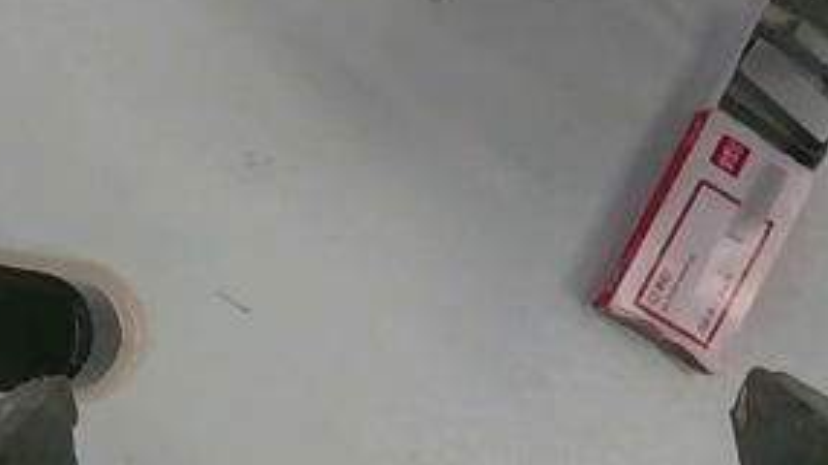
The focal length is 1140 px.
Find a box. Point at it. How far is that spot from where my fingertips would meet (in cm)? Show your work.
Where the fingertips would meet: pixel (410, 402), depth ≈ 14.9 cm
Box: pixel (721, 213), depth ≈ 32.9 cm
Forward = object depth − fingertip depth = 32.9 − 14.9 = 18.0 cm
Right of the fingertips ≈ 8.8 cm
Down from the fingertips ≈ -3.3 cm
Distance = √(forward² + right² + down²) = √(18.0² + 8.8² + (-3.3)²) = 20.3 cm
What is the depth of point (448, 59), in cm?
32.5
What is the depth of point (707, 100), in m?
0.342
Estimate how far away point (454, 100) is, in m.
0.325
